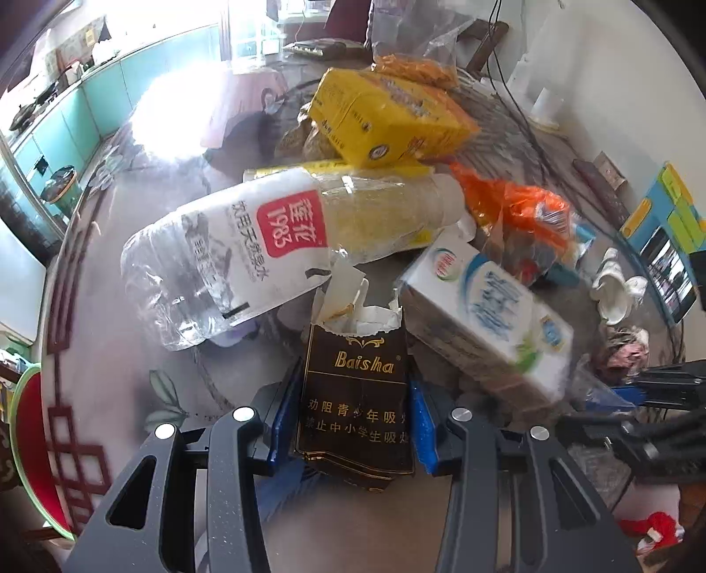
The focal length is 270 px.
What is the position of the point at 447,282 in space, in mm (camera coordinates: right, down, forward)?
(48, -7, 134)

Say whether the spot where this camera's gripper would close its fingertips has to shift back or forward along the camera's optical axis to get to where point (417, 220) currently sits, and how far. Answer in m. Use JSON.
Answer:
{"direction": "forward", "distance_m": 0.029}

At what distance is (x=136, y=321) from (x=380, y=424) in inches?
6.52

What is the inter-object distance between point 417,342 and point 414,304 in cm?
3.3

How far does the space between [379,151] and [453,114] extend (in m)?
0.087

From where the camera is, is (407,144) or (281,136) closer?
(407,144)

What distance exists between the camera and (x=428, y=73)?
336 mm

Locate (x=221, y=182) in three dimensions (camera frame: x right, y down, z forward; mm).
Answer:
(-113, -98, 197)

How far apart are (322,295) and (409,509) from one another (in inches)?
5.04

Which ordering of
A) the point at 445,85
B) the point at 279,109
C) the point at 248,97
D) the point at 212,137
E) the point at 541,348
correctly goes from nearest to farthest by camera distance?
the point at 541,348 < the point at 248,97 < the point at 212,137 < the point at 279,109 < the point at 445,85

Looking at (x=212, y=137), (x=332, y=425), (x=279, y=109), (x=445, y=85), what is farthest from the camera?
(x=445, y=85)

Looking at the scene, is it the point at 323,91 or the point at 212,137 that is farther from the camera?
the point at 212,137

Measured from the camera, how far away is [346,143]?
15.5 cm

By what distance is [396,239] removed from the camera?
157 millimetres

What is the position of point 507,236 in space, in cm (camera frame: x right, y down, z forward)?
(11.1, -4.3, 17.0)

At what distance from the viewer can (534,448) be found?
0.054m

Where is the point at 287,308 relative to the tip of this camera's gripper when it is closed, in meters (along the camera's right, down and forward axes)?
(-0.039, -0.028, 0.028)

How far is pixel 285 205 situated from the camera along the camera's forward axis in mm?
85

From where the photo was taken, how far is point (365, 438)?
0.090 metres

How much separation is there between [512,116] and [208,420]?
641mm

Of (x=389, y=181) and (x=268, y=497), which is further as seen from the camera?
(x=389, y=181)

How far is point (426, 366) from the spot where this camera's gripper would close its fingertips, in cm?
5.0

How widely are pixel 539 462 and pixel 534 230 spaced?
15.5cm

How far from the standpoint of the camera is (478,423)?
0.071 meters

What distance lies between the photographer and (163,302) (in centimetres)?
7.7

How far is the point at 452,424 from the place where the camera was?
0.238ft

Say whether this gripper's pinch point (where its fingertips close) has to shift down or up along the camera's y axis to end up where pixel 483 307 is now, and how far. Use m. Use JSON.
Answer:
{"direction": "up", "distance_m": 0.029}
